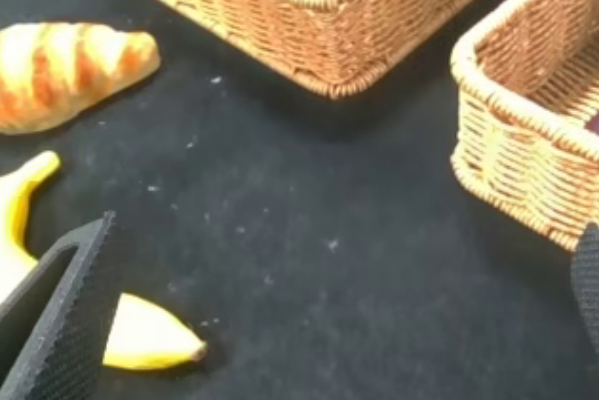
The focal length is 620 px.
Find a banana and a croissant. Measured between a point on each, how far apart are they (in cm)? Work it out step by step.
Banana: pixel (151, 341), depth ≈ 27.9 cm
Croissant: pixel (46, 67), depth ≈ 39.1 cm
Gap in the image plane ≈ 18.7 cm
Depth gap = 39.1 - 27.9 = 11.2 cm
Total distance = sqrt(gap in the image plane^2 + depth gap^2) = sqrt(18.7^2 + 11.2^2) = 21.8 cm
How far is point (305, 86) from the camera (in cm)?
38.2
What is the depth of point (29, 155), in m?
0.40
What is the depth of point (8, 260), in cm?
31.3
